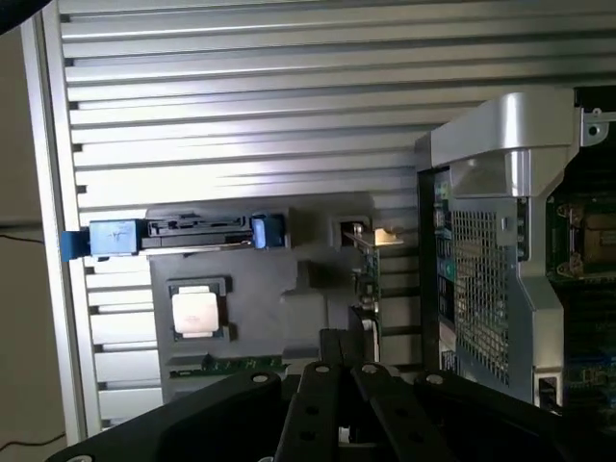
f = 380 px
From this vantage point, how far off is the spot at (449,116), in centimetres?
Maybe 36.5 centimetres.
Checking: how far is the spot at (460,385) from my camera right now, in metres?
0.101 metres from the camera.
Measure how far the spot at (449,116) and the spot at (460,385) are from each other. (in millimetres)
Looks like 321 millimetres.
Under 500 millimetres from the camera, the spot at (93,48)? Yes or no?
Yes.
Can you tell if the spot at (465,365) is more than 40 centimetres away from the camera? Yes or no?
No.
